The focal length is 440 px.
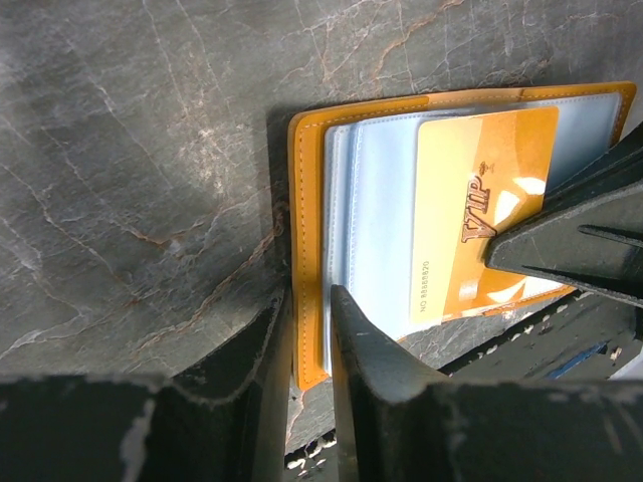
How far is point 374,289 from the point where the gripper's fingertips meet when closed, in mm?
26

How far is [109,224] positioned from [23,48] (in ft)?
0.142

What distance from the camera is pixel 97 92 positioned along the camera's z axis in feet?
0.328

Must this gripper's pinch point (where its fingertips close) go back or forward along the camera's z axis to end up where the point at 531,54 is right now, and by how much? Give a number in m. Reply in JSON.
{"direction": "forward", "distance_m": 0.026}

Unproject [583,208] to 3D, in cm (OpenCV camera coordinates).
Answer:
(9.8, -1.2, 16.2)

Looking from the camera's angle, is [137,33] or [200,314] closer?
[137,33]

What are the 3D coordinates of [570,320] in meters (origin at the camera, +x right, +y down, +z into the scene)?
(0.166, 0.053, 0.290)

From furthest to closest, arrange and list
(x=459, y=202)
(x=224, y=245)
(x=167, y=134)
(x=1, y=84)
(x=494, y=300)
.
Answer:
(x=494, y=300) > (x=459, y=202) > (x=224, y=245) > (x=167, y=134) > (x=1, y=84)

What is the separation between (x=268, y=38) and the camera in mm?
117

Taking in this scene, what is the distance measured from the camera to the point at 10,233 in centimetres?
10.1

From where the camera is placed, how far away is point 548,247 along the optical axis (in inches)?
6.76

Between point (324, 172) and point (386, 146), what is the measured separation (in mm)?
22

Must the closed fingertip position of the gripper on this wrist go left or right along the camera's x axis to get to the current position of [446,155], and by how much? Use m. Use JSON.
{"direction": "right", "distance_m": 0.047}

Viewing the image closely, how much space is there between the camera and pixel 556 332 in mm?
285

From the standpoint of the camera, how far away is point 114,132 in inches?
4.13

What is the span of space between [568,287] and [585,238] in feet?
0.192

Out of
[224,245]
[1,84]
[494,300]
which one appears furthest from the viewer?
[494,300]

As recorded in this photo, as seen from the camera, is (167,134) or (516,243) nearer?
(167,134)

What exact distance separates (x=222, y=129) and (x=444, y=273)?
0.339ft

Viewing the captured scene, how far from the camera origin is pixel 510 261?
0.574 ft

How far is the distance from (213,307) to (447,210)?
9.0cm

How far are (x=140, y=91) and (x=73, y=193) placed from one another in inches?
1.17

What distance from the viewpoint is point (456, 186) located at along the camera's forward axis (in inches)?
6.16

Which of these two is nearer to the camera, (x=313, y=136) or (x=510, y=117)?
(x=313, y=136)

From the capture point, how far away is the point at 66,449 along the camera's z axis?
30mm

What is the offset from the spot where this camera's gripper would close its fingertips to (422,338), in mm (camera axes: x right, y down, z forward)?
(52, 27, 58)

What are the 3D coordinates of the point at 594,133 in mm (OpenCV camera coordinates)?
(112, -44, 179)
